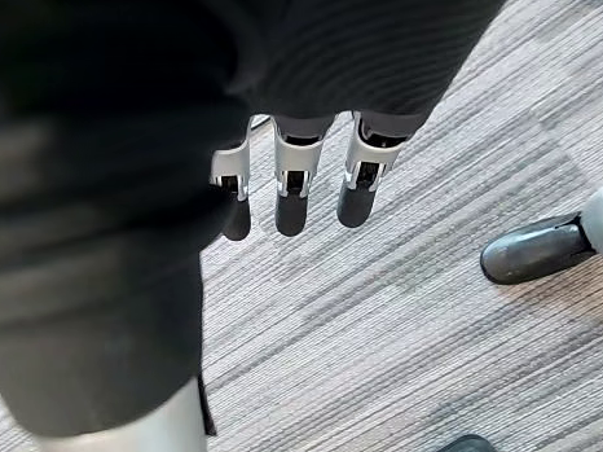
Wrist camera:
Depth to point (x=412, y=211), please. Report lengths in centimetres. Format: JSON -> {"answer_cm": 58.3}
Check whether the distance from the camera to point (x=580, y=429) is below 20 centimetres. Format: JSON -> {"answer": false}
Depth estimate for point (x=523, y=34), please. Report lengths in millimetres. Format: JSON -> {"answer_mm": 609}
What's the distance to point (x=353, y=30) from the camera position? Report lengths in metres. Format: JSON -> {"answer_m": 0.074}
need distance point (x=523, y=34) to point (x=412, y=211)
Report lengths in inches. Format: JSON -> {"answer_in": 11.4}
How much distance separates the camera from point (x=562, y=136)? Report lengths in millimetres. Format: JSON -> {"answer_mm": 572}
